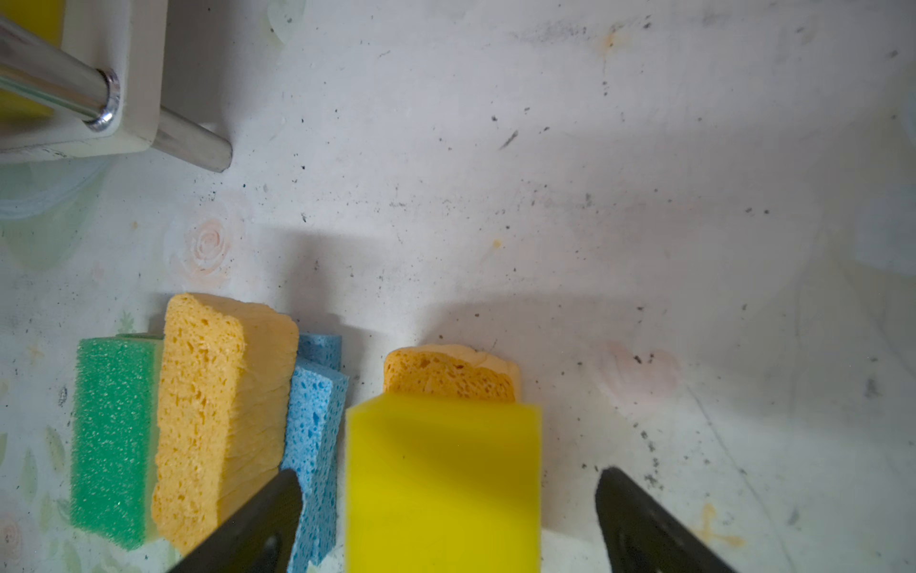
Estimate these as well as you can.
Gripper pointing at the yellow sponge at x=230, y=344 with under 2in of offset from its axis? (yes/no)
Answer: no
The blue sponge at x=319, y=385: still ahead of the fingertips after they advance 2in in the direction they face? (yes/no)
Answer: yes
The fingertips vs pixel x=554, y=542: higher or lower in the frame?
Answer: higher
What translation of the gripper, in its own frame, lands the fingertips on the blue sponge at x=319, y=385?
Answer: left by 2.5in, down by 0.8in, forward by 2.6in
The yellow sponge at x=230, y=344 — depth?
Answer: 5.6in
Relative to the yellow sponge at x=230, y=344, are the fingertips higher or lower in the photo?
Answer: lower
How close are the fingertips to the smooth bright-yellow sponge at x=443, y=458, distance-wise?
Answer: 0.6in
